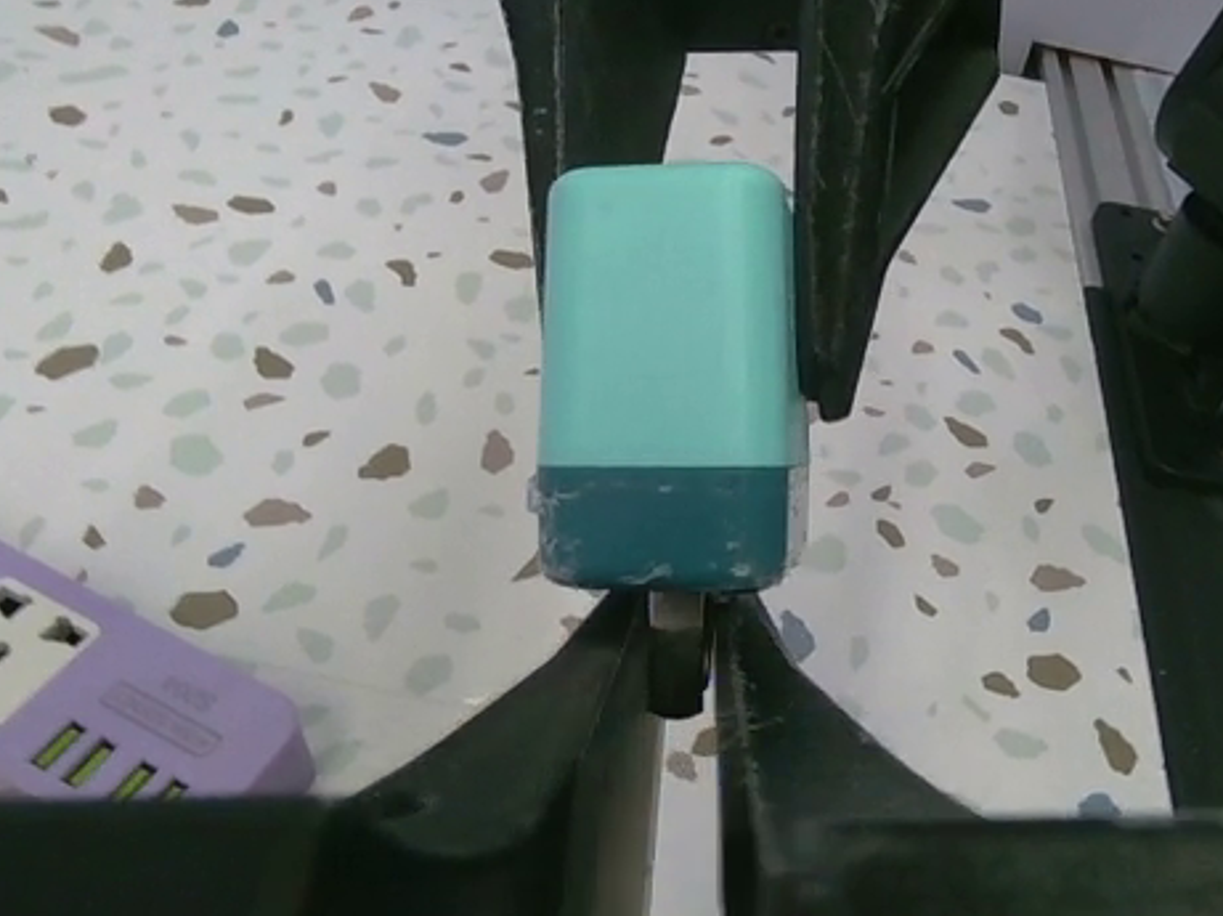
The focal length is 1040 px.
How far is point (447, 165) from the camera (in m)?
0.501
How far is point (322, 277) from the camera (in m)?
0.431
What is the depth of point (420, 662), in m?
0.316
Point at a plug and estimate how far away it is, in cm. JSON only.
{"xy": [667, 375], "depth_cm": 10.6}
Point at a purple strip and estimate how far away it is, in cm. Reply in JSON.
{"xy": [62, 667], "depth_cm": 26.3}
